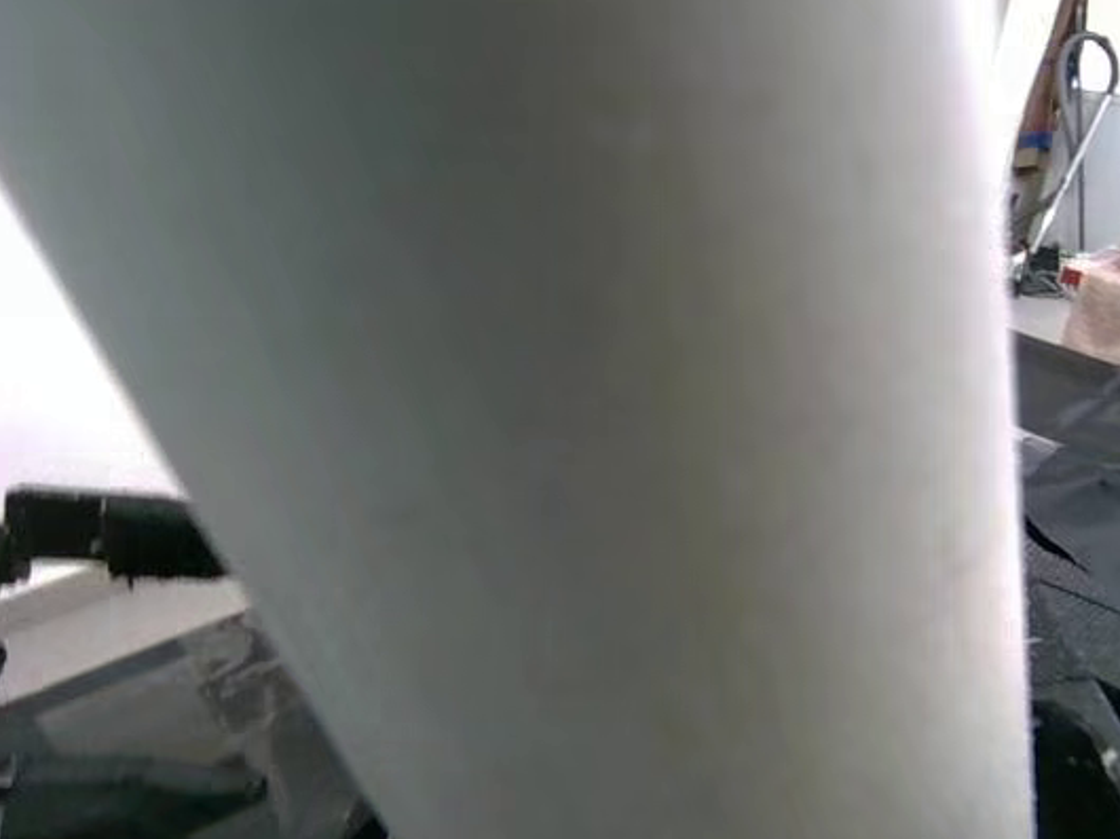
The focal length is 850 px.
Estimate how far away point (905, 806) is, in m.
0.060
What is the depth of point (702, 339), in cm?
4.5
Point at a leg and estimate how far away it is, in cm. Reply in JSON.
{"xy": [548, 398], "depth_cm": 4.5}
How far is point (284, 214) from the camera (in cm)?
4.2
